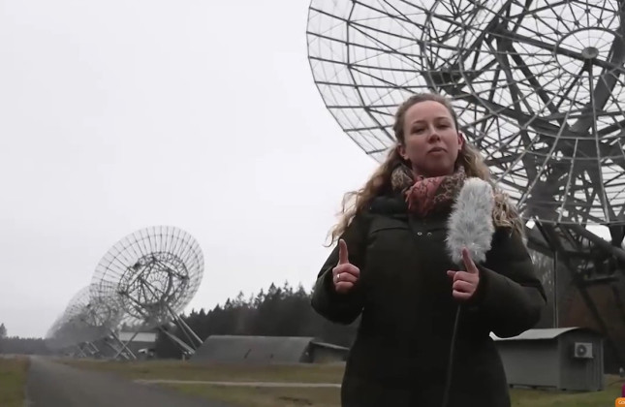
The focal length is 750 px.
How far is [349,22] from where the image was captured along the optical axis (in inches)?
891

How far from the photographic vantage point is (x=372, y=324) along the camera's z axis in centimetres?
230

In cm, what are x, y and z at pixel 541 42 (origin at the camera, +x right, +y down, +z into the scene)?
(681, -480, 2238)

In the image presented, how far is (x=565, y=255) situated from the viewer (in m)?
33.3

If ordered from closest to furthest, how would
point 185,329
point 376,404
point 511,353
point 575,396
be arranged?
1. point 376,404
2. point 575,396
3. point 511,353
4. point 185,329

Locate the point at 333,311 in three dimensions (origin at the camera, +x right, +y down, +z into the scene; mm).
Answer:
(67, 339, 2355)

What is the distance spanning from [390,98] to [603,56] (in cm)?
638

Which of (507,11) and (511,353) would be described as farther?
(511,353)

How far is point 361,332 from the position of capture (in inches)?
92.0

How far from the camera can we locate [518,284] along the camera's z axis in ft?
7.33

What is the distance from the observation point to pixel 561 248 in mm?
33094

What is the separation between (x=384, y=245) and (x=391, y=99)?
821 inches

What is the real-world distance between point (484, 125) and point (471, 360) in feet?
68.4

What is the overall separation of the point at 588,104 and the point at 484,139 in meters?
3.18

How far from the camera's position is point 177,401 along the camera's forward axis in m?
19.1

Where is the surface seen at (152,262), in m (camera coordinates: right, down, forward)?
(-11.43, 4.19, 53.75)

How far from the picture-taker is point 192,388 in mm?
25141

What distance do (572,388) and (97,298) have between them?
49383mm

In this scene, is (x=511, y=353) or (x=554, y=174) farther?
(x=511, y=353)

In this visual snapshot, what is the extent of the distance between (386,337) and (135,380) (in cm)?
3026

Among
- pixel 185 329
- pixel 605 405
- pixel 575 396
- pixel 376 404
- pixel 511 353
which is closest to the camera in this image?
pixel 376 404

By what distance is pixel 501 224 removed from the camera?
2.27 m

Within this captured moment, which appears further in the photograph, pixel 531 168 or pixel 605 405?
pixel 531 168
